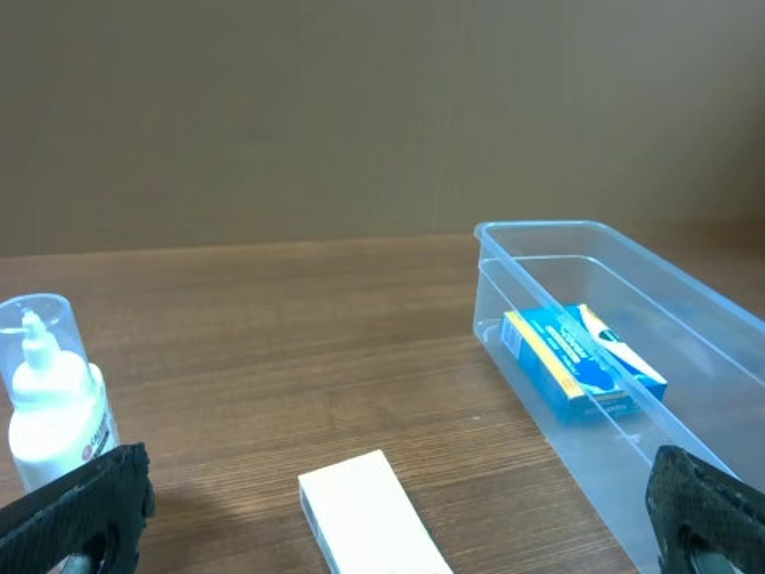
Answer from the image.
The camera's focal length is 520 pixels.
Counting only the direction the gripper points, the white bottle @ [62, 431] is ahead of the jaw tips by 9.1 centimetres.
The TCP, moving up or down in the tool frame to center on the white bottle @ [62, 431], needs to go 7.2 centimetres down.
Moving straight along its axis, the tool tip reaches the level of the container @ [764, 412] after 18.7 centimetres.
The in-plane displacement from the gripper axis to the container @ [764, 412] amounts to 22.9 centimetres right and 14.0 centimetres down.
